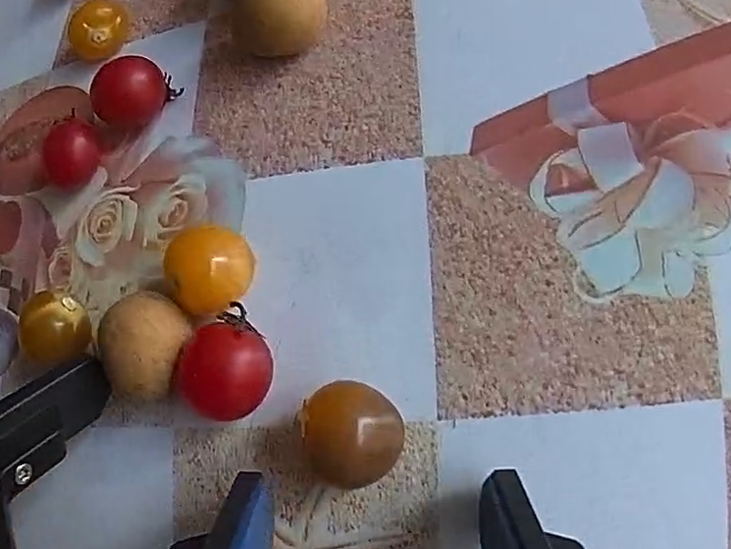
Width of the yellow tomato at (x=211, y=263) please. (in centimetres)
2.1 cm or so.
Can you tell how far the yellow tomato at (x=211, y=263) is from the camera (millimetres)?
Estimated at 133 mm.
